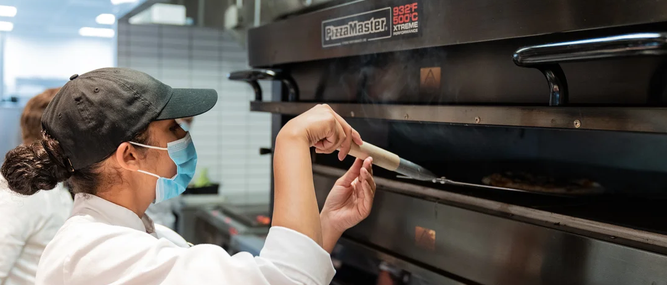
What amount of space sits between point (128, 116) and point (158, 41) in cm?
389

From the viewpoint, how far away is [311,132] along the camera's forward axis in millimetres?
981

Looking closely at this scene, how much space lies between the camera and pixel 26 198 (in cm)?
167

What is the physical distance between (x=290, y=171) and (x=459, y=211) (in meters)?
0.37

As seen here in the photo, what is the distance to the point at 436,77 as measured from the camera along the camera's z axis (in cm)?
118

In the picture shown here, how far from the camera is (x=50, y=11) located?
4.15m

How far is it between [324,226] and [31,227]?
3.13ft

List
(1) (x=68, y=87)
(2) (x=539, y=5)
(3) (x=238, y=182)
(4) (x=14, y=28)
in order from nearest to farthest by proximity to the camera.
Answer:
(2) (x=539, y=5)
(1) (x=68, y=87)
(4) (x=14, y=28)
(3) (x=238, y=182)

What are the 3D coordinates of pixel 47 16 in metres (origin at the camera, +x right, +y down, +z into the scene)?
(-2.14, -0.94, 4.21)

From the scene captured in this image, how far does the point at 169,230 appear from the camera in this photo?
1.43m

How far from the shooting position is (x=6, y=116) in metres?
4.17

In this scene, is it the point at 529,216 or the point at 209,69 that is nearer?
the point at 529,216

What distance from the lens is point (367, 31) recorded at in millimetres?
1218

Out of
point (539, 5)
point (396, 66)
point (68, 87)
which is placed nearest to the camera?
point (539, 5)

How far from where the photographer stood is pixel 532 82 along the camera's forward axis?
992mm

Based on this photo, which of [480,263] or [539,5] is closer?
[539,5]

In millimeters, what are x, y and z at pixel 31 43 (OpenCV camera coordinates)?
(-2304, -755, 4282)

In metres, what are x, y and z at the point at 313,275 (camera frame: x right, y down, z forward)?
(-0.03, 0.22, 0.91)

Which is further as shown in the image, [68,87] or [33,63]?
[33,63]

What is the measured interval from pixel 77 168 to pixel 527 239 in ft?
2.78

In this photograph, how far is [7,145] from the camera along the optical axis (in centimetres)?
420

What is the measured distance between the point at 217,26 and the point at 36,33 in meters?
2.11

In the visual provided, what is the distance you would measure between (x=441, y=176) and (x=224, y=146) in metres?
3.74
